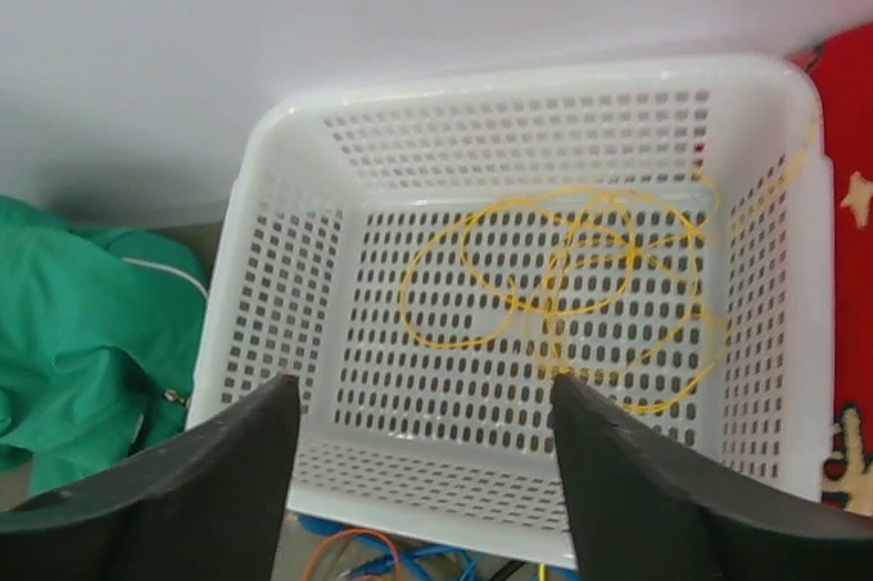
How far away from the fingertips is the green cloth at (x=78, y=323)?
Approx. 362 mm.
